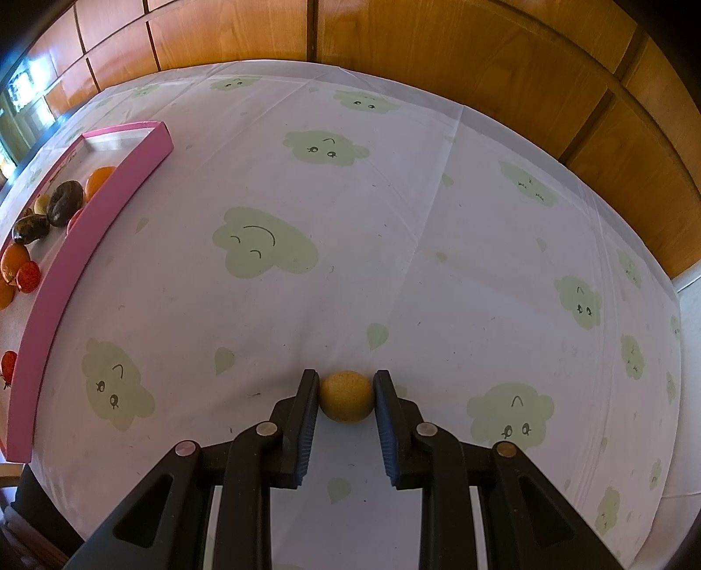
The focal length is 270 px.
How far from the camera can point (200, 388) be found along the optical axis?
0.380 ft

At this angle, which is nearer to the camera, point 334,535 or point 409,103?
point 334,535

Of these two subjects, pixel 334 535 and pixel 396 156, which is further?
pixel 396 156

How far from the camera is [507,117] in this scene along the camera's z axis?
0.241 meters

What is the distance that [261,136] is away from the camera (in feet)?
0.605

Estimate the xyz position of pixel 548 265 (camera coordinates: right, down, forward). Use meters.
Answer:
(0.159, -0.031, 0.165)

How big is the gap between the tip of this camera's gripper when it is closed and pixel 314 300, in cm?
4.4

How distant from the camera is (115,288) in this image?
12.7cm

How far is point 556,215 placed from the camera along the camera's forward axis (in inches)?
7.43

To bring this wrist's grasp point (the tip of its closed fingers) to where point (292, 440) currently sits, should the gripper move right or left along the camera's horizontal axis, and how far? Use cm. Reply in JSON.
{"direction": "left", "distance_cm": 1.8}

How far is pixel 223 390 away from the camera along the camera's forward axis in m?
0.117

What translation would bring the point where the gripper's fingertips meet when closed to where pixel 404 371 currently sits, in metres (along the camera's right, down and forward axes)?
(0.028, -0.003, 0.001)

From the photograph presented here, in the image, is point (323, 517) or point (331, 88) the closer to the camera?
point (323, 517)

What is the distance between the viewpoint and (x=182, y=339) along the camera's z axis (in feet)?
0.404

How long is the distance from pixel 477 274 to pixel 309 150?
0.151 m

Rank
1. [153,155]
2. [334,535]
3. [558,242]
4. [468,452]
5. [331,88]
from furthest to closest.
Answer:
[331,88], [558,242], [153,155], [334,535], [468,452]

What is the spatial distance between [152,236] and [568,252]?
328 millimetres

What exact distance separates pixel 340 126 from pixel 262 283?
158mm

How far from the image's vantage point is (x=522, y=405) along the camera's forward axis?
12.7 cm

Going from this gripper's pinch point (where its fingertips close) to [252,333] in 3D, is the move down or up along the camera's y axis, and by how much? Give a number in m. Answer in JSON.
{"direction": "up", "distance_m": 0.022}

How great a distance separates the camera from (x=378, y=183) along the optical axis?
173mm

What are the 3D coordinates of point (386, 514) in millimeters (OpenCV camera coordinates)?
(20, 102, 102)

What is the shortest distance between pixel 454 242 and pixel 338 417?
0.416 ft

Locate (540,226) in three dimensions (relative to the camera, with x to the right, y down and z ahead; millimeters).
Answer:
(168, -68, 180)

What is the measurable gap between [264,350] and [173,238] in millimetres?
97

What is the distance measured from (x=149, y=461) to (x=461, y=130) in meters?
0.362

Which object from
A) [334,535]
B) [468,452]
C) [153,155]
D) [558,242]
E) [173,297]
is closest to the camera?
[468,452]
